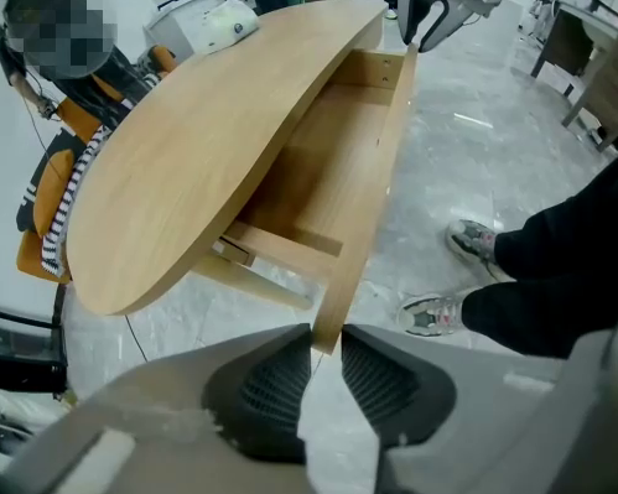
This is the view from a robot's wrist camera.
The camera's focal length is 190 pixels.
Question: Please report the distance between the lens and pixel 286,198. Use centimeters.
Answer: 21.4

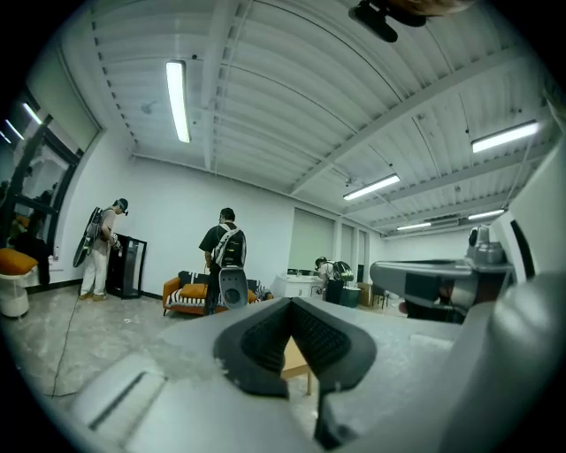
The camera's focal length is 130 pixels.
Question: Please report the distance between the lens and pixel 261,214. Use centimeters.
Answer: 282.9

